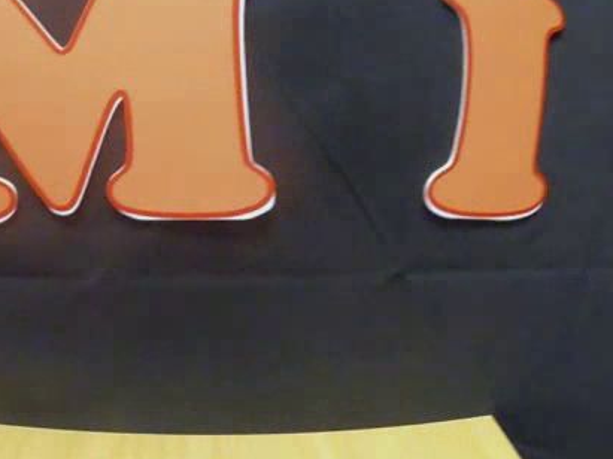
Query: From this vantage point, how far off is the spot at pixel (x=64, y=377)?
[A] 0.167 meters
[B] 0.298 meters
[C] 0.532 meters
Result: C
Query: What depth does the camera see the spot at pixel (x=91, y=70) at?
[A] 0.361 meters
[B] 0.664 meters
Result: A
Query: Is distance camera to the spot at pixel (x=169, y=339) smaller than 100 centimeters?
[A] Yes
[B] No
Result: A
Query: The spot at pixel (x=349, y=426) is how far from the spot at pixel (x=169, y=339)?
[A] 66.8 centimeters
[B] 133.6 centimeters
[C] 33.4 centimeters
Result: C
